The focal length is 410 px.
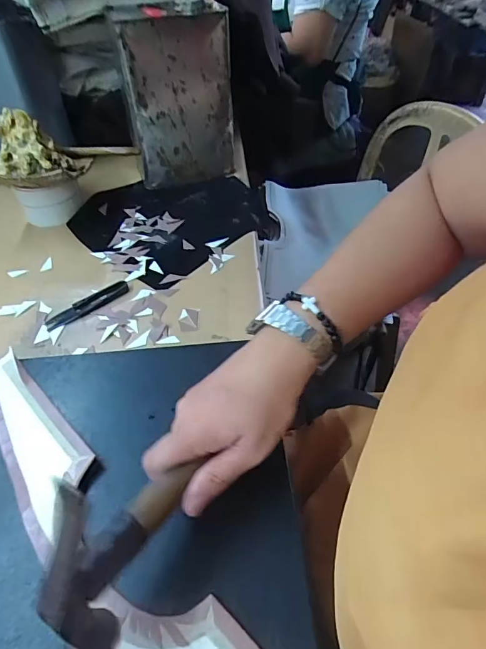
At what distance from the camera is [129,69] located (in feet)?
1.766

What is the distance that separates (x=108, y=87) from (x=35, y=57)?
147mm

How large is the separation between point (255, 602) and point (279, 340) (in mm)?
169

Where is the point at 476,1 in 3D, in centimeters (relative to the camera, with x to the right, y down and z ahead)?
(108.5, -150.2, 184.9)

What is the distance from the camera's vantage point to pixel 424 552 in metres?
0.141

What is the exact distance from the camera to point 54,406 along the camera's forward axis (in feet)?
1.202

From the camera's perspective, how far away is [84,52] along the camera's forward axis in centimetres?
66.9

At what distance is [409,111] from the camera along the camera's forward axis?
86.9cm

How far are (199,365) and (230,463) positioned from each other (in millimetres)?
131

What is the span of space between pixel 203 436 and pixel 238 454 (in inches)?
1.03

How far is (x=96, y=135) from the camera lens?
2.364 ft

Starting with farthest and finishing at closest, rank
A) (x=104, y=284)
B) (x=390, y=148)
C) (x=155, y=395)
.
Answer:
(x=390, y=148) → (x=104, y=284) → (x=155, y=395)

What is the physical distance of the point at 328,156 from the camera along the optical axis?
4.104ft

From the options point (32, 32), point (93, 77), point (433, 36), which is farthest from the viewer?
point (433, 36)

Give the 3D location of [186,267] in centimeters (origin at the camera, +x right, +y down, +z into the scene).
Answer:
(-7.1, -7.2, 52.3)

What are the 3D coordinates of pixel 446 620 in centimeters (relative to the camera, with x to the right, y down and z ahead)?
(6.6, 9.6, 13.5)

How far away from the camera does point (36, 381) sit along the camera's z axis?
38.5 cm

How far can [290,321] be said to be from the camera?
0.301 meters

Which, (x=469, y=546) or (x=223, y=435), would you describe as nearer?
(x=469, y=546)

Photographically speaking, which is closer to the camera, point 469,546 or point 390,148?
point 469,546

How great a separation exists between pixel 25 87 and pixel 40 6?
0.336 feet

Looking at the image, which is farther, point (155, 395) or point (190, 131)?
point (190, 131)

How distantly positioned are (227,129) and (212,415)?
0.517m
